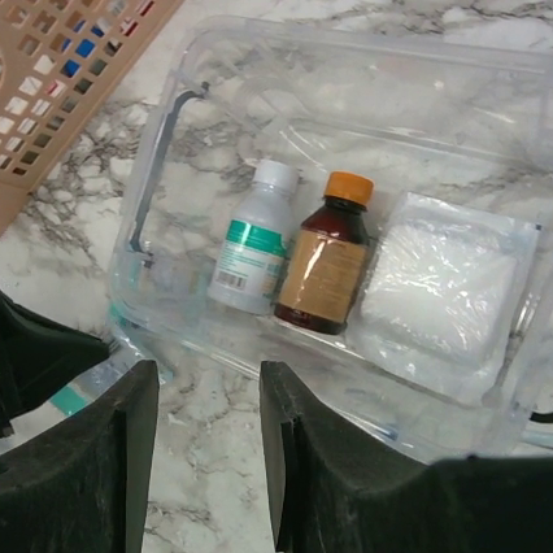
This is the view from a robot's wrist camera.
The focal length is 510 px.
> If x-coordinates increased from the right edge toward the left edge, would the white gauze pack have a lower x-coordinate than the white bottle @ 253,239? Answer in JSON.
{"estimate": "yes"}
> Reading the image from left to right, which do you come to first, the orange cap @ 348,187 or the white gauze pack? Answer in JSON.
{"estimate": "the orange cap"}
> Which sideways nudge to the orange cap @ 348,187 is the risky one with the kit nearby, right or left from the camera's view? Answer in JSON.
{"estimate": "left"}
